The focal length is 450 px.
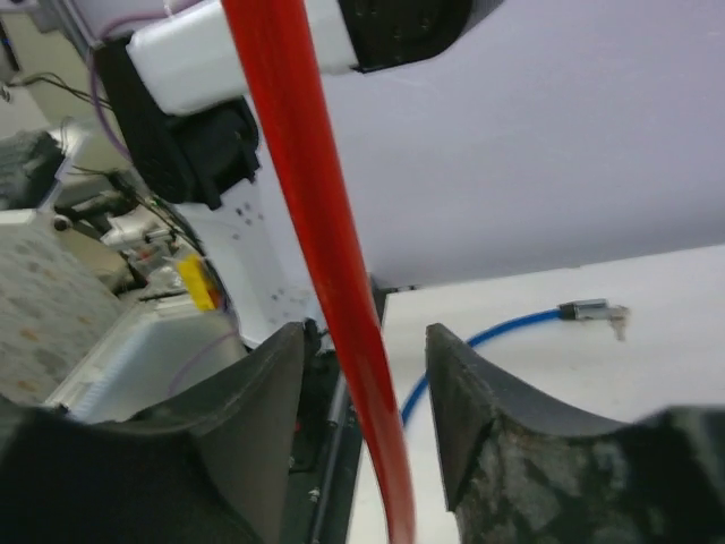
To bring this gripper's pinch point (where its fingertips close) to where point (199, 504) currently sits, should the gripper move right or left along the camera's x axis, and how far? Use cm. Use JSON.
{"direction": "left", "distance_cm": 2.3}

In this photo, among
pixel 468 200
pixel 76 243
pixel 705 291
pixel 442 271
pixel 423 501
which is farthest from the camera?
pixel 76 243

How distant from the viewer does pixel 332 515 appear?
479 millimetres

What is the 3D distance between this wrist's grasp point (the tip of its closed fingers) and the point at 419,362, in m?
0.484

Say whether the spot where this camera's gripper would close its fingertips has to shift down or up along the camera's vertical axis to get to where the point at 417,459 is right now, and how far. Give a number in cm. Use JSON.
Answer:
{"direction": "down", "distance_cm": 18.6}

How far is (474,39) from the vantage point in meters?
0.586

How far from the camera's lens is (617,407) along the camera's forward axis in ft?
1.563

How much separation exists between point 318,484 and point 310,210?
0.487 m

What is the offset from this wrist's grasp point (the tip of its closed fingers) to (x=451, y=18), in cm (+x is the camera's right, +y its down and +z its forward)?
(3.5, -12.4, 3.0)

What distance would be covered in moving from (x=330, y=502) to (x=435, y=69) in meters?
0.572

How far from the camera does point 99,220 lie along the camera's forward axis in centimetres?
140.7

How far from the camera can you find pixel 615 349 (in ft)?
1.765

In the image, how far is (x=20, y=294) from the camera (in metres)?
1.968

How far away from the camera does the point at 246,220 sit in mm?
417

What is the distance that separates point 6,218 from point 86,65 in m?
0.261

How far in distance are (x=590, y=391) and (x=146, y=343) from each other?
2.560 feet

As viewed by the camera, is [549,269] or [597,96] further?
[549,269]

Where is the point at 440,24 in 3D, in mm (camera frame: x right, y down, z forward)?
(31, -105, 183)

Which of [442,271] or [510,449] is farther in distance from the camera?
[442,271]

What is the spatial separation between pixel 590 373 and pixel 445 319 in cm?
21.7

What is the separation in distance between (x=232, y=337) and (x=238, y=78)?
0.592 m

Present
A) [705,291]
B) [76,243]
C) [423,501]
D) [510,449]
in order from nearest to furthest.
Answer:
1. [510,449]
2. [423,501]
3. [705,291]
4. [76,243]

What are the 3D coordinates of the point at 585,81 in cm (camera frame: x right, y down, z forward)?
(29.7, -26.6, 59.6)

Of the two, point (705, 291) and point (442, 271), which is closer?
point (705, 291)

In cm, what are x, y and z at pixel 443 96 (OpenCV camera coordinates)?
(11.1, -25.9, 63.6)

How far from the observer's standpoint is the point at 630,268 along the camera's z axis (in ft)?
2.119

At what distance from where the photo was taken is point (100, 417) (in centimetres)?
71.9
